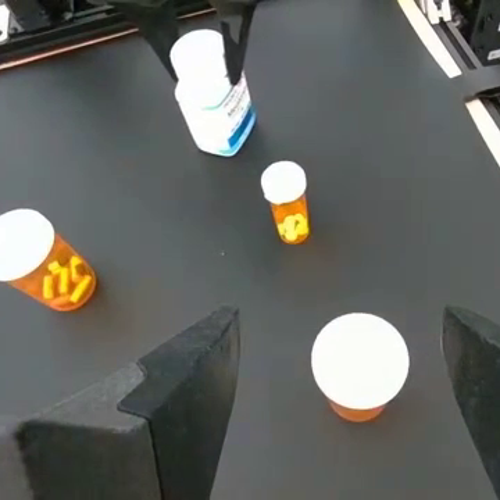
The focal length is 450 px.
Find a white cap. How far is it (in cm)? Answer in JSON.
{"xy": [360, 352], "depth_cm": 21.3}
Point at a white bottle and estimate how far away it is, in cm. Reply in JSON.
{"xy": [215, 102], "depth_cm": 31.6}
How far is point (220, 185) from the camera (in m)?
0.349
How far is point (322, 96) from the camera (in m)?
0.381
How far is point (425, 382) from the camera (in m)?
0.266
